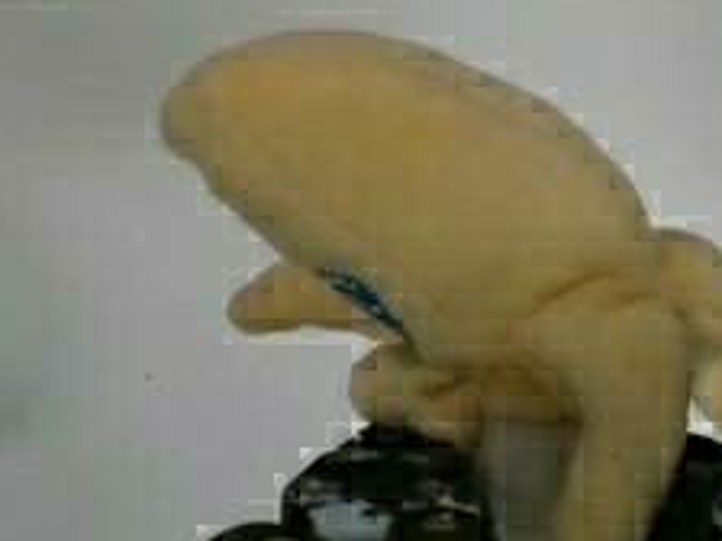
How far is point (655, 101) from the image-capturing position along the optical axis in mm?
413

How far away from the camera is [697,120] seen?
1.356 ft

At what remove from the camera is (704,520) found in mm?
135

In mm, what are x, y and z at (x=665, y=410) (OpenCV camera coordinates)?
(47, 22, 156)

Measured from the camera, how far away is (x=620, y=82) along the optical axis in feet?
1.35

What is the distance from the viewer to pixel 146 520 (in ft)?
1.35

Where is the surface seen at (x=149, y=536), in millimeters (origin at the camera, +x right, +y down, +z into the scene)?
(-87, 110, 410)

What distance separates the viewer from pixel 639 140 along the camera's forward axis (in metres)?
0.41

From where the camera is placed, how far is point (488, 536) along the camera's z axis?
11.1cm

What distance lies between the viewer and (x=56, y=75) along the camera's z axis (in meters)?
0.41

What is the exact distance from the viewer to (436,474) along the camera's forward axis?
5.08 inches

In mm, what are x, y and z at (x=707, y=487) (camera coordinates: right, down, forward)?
(46, 29, 135)
